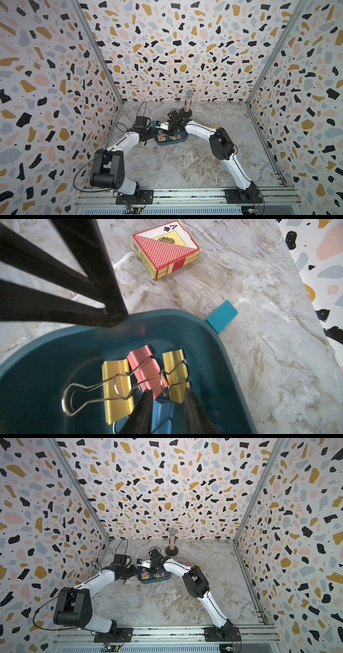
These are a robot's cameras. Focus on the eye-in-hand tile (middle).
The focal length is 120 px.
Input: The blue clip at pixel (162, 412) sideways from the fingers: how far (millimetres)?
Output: Left 7 mm.
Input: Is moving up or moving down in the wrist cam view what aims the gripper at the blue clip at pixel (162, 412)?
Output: Down.
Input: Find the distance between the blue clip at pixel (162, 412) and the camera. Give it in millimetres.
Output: 121 mm.
